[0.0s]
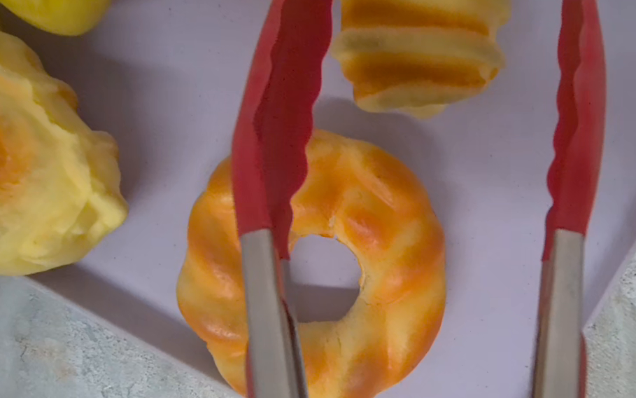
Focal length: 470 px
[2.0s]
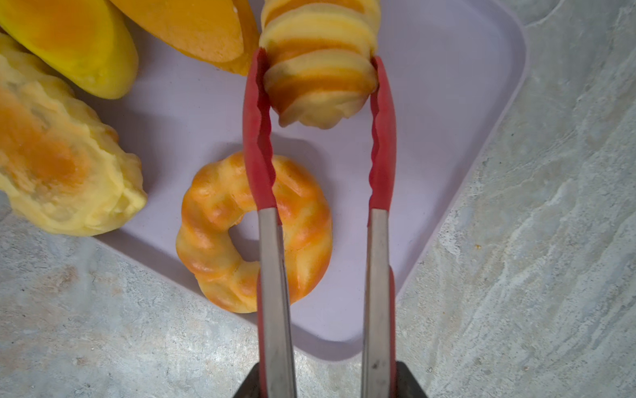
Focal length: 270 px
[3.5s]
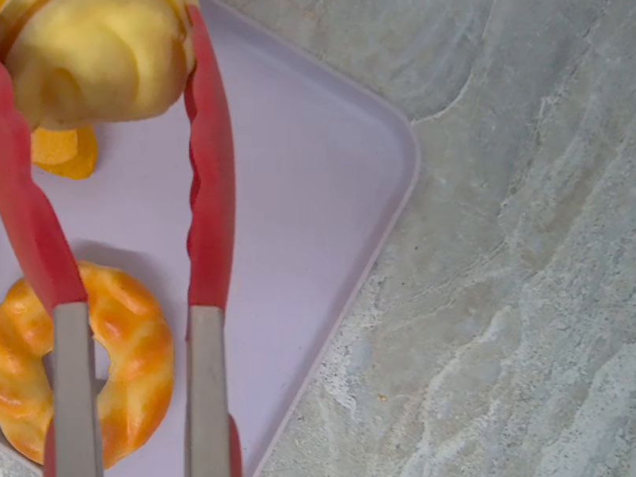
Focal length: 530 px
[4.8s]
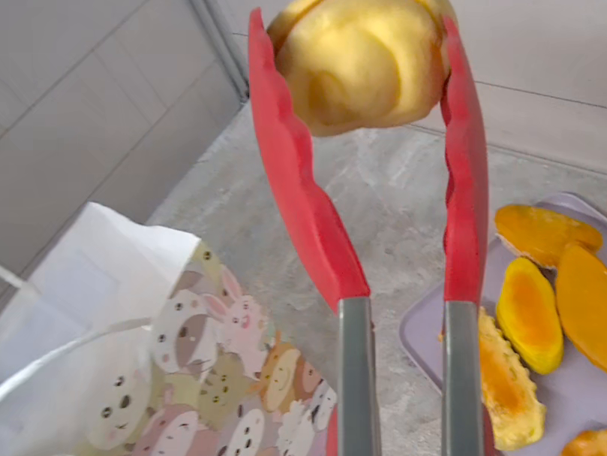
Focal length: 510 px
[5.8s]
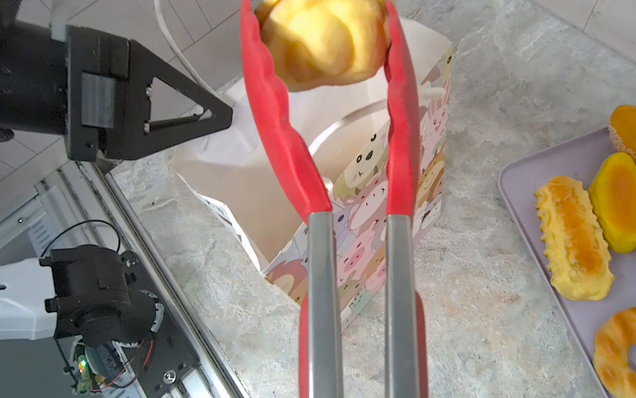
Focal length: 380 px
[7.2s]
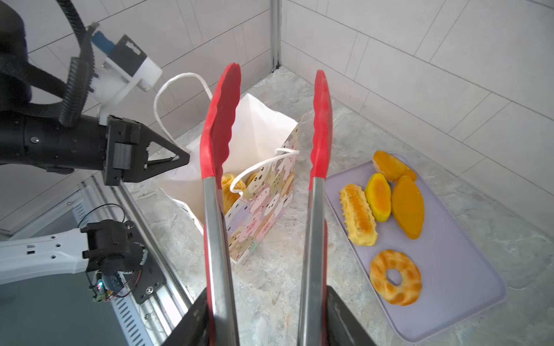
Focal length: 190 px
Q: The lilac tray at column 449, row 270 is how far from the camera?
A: Its depth is about 441 millimeters.
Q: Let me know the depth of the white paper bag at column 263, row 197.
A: Looks like 322 millimeters.
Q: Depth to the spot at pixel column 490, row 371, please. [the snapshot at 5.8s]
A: I'd estimate 406 millimeters.
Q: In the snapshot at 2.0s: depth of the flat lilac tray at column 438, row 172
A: It's about 205 millimeters away.
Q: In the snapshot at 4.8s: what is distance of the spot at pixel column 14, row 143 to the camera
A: Roughly 750 millimeters from the viewpoint.
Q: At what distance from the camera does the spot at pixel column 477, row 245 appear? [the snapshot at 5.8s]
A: I'd estimate 472 millimeters.
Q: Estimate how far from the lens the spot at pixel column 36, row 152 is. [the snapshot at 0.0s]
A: Depth: 176 millimeters.
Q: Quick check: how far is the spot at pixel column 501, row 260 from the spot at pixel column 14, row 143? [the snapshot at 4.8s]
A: About 616 millimeters, straight-line.
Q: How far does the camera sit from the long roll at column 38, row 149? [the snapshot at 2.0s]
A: Around 156 millimeters.
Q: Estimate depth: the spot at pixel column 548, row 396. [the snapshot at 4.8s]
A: 445 millimeters, roughly.
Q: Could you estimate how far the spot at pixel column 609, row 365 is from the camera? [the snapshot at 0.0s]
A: The camera is 192 millimeters from the spot at pixel column 609, row 365.
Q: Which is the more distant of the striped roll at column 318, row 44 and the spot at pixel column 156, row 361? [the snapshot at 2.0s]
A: The spot at pixel column 156, row 361, I'd say.
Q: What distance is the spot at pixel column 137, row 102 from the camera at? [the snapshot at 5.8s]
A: That's 270 millimeters.
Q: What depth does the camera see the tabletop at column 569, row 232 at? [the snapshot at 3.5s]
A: The camera is 376 millimeters from the tabletop at column 569, row 232.
